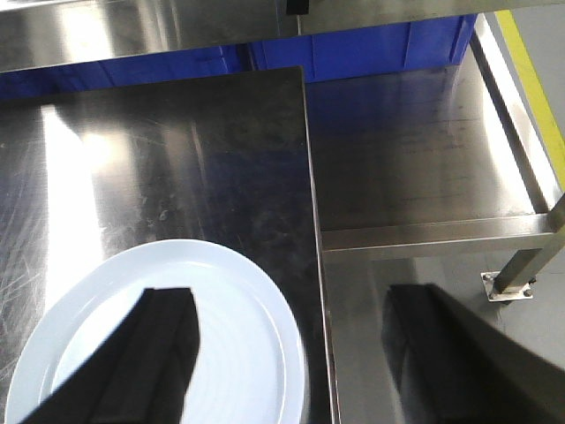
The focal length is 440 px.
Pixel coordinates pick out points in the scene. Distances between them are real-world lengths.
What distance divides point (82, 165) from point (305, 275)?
235mm

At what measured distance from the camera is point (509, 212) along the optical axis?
775 mm

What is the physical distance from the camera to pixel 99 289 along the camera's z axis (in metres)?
0.318

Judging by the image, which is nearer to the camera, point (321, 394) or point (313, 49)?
point (321, 394)

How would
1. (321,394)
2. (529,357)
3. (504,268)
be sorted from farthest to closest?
(504,268) → (321,394) → (529,357)

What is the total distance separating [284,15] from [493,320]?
0.933 m

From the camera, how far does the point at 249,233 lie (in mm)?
341

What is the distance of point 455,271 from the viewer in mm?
1108

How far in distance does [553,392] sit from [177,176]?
13.54 inches

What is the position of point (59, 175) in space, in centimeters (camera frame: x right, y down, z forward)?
(-20.2, -1.8, 40.3)

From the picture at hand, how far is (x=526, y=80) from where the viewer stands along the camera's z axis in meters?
1.337

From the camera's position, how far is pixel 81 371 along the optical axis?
3.22 inches

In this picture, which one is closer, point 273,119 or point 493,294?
point 273,119

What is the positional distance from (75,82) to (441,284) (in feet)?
3.177

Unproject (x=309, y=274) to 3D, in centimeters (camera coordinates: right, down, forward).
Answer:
(2.0, 5.7, 31.5)

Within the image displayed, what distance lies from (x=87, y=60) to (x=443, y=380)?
0.417m

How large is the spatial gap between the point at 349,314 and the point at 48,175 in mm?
846

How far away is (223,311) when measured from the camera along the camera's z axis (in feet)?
1.006

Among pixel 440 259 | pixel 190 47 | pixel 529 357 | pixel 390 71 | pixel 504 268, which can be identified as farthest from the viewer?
pixel 440 259

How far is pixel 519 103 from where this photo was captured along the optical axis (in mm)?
906

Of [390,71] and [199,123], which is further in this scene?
[390,71]

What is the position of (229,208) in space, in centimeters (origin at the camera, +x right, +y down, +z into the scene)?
(-4.2, 1.1, 35.7)

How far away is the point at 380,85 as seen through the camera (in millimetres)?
1010
